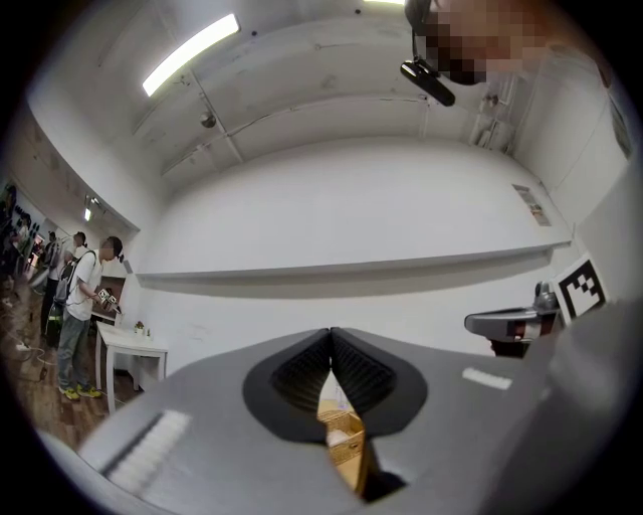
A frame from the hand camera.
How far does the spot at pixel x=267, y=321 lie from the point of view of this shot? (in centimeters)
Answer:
88.4 centimeters
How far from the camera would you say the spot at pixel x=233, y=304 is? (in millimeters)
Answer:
974 millimeters
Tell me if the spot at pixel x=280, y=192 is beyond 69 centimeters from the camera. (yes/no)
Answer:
Yes
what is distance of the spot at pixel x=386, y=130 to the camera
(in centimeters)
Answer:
135.5 centimeters
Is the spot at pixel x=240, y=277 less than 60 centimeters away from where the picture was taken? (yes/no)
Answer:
No
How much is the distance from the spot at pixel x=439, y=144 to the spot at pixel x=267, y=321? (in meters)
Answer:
2.431 meters
